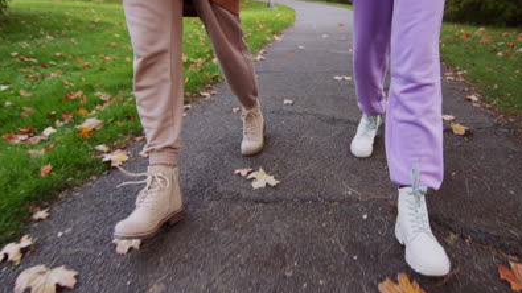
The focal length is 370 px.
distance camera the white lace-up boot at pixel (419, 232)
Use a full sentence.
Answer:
The white lace-up boot at pixel (419, 232) lies at roughly 0.782 m from the camera.
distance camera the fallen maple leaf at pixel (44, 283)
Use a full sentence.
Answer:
The fallen maple leaf at pixel (44, 283) lies at roughly 0.755 m from the camera.
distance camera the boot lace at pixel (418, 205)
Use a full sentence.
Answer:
The boot lace at pixel (418, 205) lies at roughly 0.797 m from the camera.
